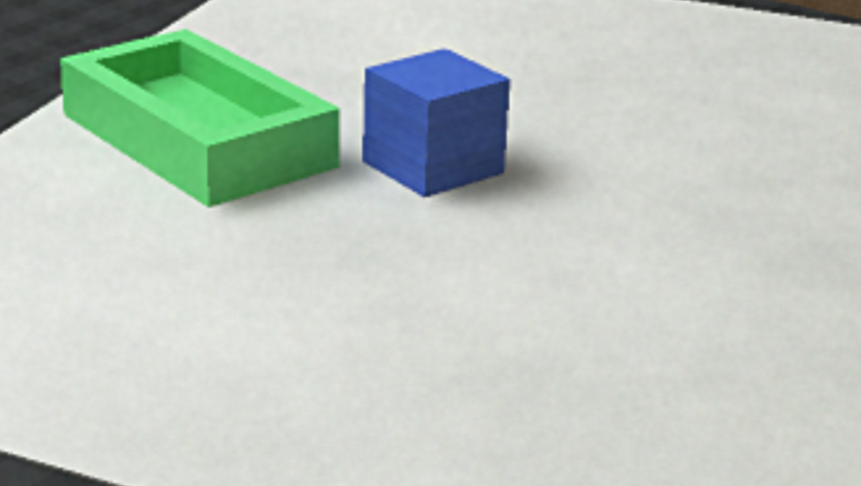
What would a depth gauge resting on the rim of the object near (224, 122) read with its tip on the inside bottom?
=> 1.1 cm
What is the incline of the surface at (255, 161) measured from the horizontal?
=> 90°
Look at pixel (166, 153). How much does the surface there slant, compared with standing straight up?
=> 0°
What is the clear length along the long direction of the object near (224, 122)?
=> 6.2 cm
